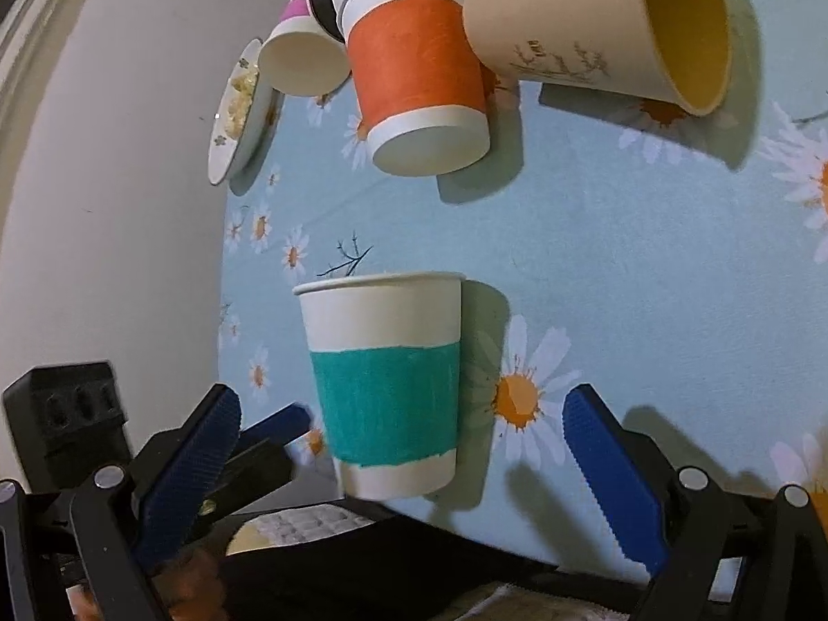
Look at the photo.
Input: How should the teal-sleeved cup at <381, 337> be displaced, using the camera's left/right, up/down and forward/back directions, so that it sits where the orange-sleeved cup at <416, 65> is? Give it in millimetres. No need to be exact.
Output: Right: 14 mm, up: 110 mm, forward: 5 mm.
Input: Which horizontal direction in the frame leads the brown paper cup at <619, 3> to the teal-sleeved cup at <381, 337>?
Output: Left.
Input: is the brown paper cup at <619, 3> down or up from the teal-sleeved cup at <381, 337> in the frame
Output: Up.
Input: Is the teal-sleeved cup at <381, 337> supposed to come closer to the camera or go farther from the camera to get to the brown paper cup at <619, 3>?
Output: Closer.
